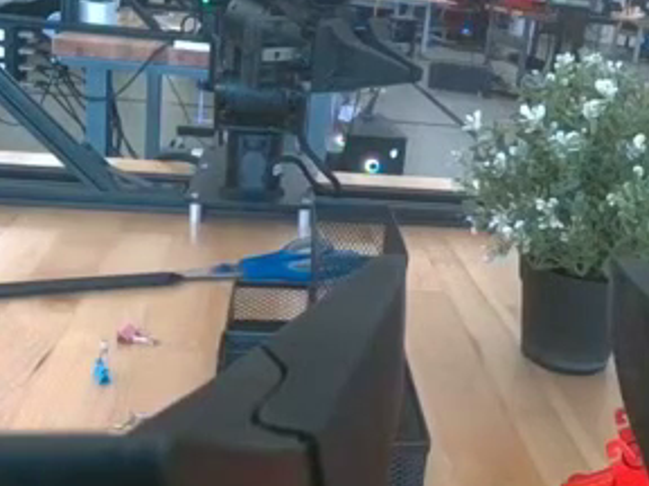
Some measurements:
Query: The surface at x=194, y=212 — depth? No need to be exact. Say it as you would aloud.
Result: thirty inches
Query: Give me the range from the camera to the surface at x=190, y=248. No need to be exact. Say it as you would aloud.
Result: twenty-seven inches
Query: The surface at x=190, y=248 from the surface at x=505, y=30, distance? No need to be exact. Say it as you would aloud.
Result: one hundred fifty-seven inches
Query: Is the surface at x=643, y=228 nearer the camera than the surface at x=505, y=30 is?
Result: yes
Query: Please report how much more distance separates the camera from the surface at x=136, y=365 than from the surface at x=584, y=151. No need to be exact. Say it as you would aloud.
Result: three inches
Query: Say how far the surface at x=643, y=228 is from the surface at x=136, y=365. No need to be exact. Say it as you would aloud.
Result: thirteen inches
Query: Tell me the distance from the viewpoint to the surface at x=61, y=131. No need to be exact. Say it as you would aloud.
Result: thirty inches
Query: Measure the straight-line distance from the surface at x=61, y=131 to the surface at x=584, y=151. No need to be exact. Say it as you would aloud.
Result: twenty-one inches
